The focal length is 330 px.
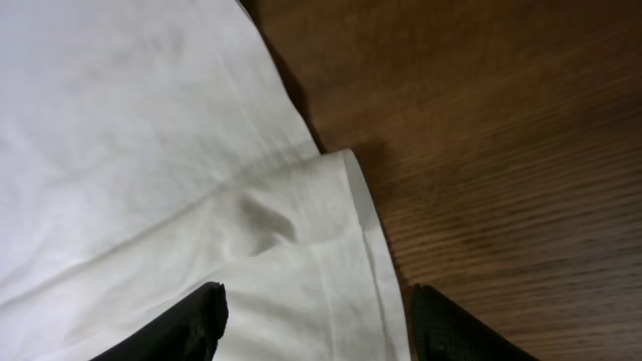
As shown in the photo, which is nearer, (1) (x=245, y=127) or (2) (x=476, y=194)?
(2) (x=476, y=194)

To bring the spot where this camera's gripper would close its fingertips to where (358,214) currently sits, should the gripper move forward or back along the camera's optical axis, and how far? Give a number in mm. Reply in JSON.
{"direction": "forward", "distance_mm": 65}

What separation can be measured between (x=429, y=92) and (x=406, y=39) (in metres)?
0.025

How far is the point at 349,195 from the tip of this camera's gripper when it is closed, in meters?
0.072

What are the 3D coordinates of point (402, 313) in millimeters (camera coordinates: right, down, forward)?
(42, 66, 160)

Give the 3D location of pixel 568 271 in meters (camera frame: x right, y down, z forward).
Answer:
(0.106, 0.039, 0.136)

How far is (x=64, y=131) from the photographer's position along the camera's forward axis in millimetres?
207

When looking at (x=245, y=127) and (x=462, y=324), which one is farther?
(x=245, y=127)

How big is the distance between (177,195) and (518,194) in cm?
17.5

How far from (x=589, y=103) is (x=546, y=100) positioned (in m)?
0.015

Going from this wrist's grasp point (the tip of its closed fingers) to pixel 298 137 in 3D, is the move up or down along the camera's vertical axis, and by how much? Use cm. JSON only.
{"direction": "up", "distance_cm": 5.6}

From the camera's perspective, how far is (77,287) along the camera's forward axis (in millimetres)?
224

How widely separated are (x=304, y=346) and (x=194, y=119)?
13.9 cm

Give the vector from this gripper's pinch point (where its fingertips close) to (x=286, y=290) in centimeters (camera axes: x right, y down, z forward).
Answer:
(-1.7, 2.6, 8.2)

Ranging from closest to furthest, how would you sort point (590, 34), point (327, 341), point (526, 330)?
point (590, 34) → point (526, 330) → point (327, 341)

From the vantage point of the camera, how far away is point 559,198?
0.439 ft

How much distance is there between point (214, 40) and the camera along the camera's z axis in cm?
16.9

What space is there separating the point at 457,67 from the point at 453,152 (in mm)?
36

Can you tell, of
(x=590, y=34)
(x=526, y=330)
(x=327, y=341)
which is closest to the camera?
(x=590, y=34)

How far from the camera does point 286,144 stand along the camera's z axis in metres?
0.165

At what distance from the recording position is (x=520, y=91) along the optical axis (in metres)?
0.133

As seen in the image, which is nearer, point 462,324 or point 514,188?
point 462,324

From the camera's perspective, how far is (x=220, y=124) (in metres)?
0.175

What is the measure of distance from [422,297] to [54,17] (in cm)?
25.4

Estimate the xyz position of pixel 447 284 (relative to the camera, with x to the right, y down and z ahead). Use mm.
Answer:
(61, 49, 152)

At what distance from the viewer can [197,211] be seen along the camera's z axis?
0.613 feet

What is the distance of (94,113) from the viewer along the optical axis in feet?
0.651
